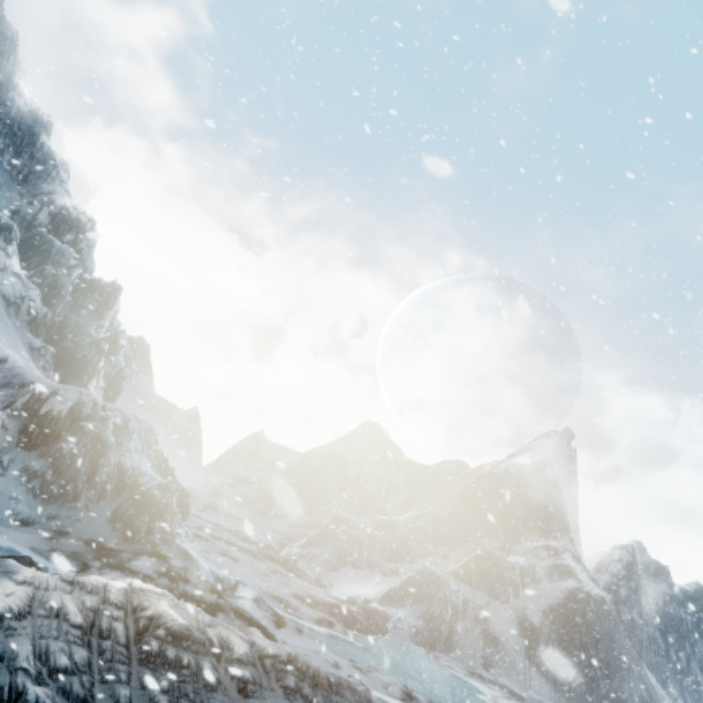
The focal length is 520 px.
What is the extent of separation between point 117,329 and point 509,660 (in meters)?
41.1

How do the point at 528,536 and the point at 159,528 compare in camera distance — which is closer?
the point at 159,528

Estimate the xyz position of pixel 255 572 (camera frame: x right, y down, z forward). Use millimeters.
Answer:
(-6420, 14739, 32759)

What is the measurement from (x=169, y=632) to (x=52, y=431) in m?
13.7

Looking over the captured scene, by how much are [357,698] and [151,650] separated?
4.46 meters

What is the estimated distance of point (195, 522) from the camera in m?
58.8

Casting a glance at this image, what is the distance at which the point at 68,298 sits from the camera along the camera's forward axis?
117 feet

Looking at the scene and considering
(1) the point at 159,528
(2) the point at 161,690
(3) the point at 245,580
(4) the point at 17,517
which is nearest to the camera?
(2) the point at 161,690

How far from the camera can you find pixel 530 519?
6417 centimetres

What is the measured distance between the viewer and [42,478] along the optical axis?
57.9 feet

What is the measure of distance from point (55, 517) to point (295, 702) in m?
12.5

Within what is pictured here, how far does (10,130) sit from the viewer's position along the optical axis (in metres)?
37.6

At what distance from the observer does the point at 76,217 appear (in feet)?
128

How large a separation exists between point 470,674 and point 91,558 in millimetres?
29120

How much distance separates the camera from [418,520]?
2626 inches

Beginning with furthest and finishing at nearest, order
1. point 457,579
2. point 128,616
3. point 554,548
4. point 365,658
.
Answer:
point 554,548, point 457,579, point 365,658, point 128,616

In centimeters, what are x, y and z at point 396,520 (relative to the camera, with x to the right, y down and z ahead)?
(533, 2119, 6290)

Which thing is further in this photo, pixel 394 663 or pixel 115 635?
pixel 394 663

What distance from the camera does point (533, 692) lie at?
123ft

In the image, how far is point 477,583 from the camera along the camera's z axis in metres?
48.5

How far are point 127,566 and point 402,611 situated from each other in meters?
31.6

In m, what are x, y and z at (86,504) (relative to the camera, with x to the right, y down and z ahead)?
(-10.07, 5.87, 18.57)
